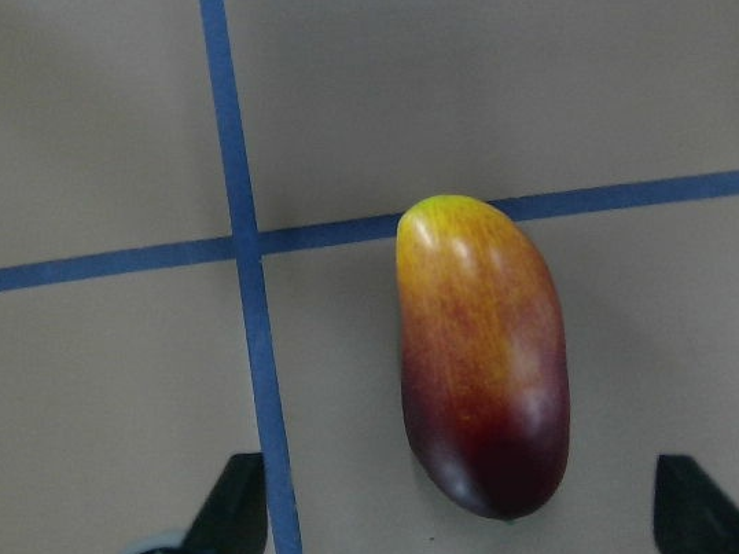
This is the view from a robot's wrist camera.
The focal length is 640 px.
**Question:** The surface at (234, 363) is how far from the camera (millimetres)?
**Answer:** 270

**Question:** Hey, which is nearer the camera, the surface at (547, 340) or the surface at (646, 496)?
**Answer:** surface at (547, 340)

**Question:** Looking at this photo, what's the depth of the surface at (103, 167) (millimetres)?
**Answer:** 266

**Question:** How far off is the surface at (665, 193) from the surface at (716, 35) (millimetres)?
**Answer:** 67

